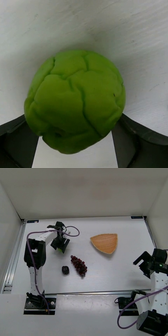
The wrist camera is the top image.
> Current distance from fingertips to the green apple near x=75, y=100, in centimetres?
6.7 cm, roughly.
